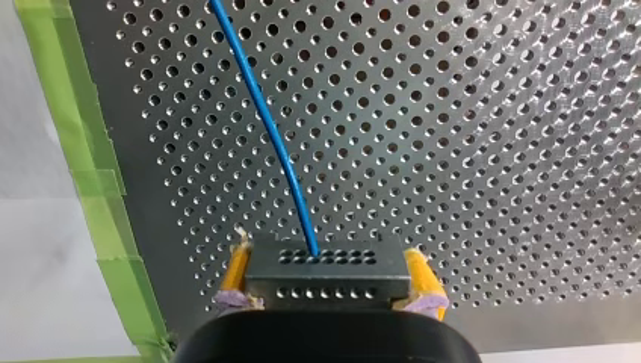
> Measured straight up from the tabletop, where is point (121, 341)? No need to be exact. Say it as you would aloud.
zero centimetres
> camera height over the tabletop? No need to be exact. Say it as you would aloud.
thirty-four centimetres
